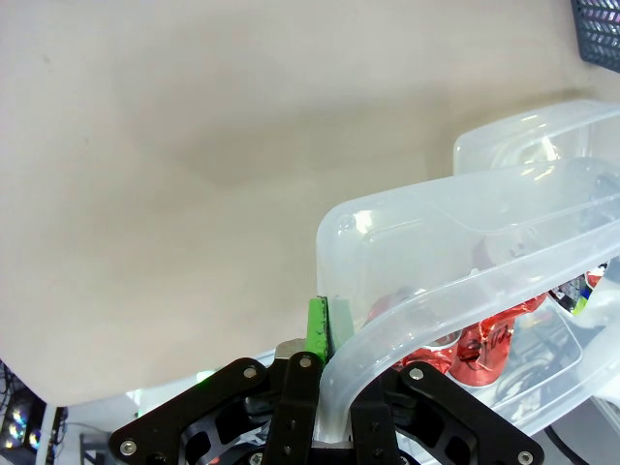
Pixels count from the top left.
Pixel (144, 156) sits twenty-nine centimetres from the camera.
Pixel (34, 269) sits thirty-one centimetres from the camera.
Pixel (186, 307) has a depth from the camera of thirty-nine centimetres.
